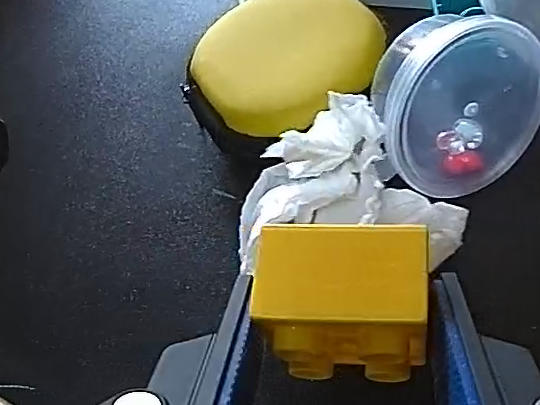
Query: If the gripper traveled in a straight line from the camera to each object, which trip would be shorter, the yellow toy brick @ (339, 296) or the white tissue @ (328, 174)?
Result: The yellow toy brick
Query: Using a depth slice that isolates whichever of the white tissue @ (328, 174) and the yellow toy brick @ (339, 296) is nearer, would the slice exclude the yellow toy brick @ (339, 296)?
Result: No
